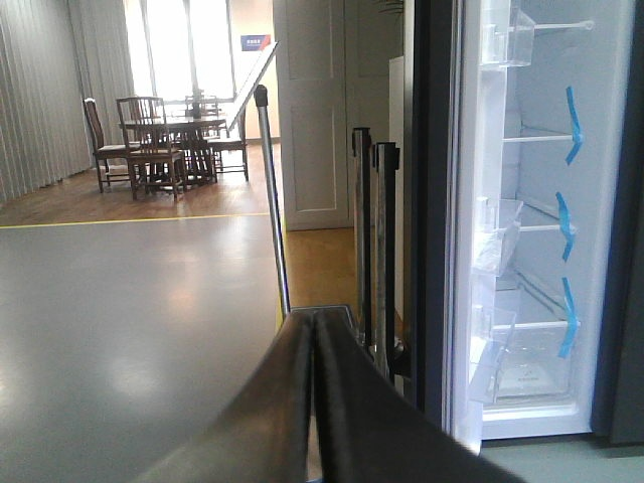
<question>In this image, which is closer: the point at [424, 316] or the point at [167, 340]?</question>
<answer>The point at [424, 316].</answer>
<question>Camera-to-point at [586, 263] range (metres)?</question>
<answer>~1.32 m.</answer>
<question>closer one? the point at [281, 324] / the point at [608, 77]</question>
<answer>The point at [608, 77].</answer>
<question>I need to know which is nearer the camera, the point at [302, 40] or the point at [368, 453].</question>
<answer>The point at [368, 453].</answer>
